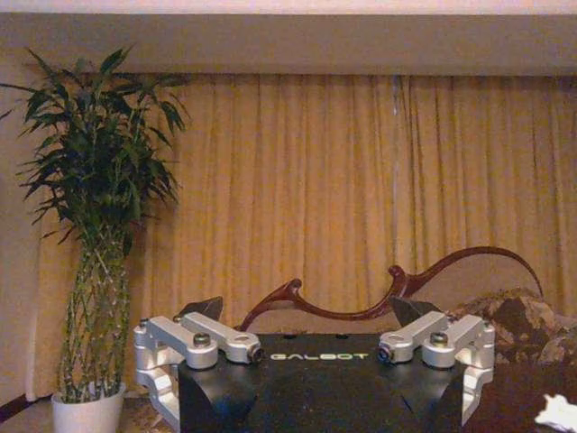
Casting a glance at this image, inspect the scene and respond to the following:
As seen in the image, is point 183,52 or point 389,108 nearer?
point 183,52

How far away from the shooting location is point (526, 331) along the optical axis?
1.623 metres

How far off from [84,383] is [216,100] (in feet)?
6.451

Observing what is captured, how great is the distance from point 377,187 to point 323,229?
0.488 metres

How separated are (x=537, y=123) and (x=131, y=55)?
288.8cm

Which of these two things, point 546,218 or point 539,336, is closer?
point 539,336

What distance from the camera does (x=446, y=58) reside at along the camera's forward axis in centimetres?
226.3

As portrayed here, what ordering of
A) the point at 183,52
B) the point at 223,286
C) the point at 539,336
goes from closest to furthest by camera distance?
1. the point at 539,336
2. the point at 183,52
3. the point at 223,286

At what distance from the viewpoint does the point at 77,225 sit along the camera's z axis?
1.820 metres

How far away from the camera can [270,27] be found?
1.934m

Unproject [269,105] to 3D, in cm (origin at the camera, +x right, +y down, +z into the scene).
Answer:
(-15.8, -84.5, 258.6)

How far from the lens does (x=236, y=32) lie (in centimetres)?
198.9

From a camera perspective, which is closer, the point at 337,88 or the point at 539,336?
the point at 539,336

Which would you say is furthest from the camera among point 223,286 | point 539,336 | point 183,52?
point 223,286

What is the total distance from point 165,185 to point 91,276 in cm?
66.3

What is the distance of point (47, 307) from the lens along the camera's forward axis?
2.431 metres

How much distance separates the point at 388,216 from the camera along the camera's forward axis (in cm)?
251.1

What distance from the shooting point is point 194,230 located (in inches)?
98.68

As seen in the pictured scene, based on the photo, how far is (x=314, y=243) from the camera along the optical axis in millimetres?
2504

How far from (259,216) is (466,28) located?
167.1 cm

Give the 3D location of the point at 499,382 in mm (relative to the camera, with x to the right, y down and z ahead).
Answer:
(381, 295, 640)

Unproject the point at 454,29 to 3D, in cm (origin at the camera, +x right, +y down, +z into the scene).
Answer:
(90.1, -105.6, 192.5)

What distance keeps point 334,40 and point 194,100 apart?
111.2 cm
